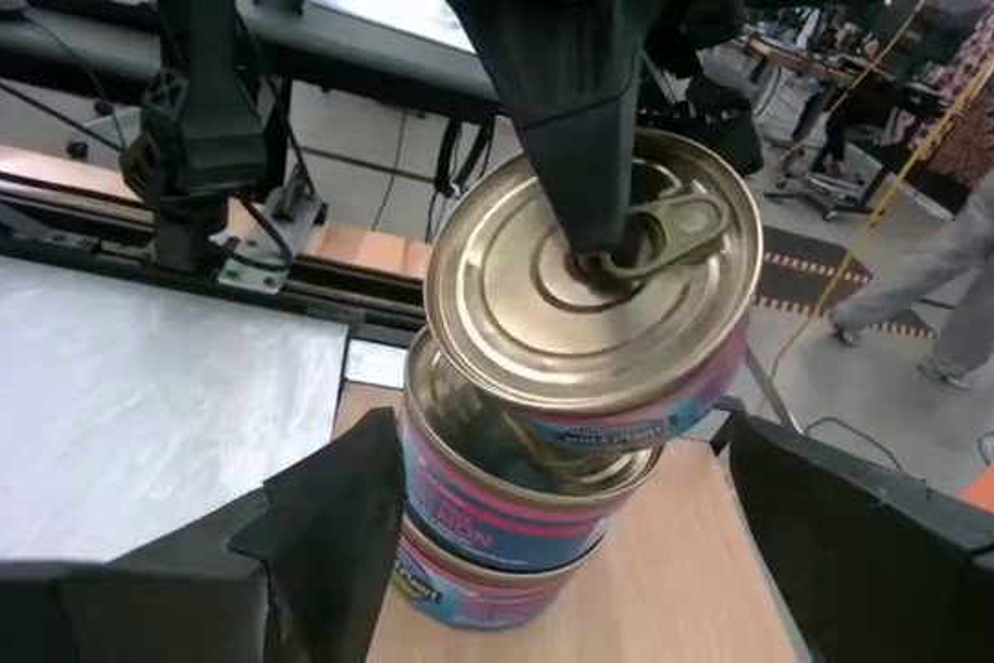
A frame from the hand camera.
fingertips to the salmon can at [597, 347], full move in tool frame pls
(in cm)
right 0.6 cm, up 0.5 cm and forward 3.1 cm
